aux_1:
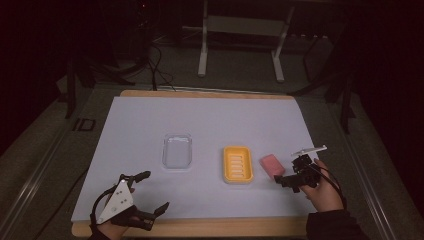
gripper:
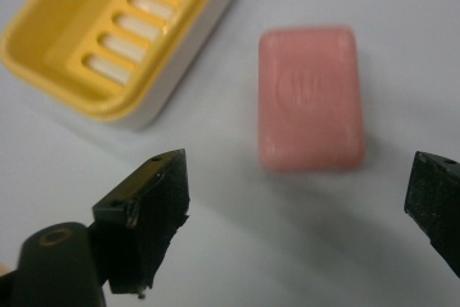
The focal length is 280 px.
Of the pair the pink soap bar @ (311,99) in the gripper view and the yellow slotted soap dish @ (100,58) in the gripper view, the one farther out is the yellow slotted soap dish.
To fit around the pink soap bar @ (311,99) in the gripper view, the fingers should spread 0.051 m.
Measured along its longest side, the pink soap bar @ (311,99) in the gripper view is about 0.076 m.
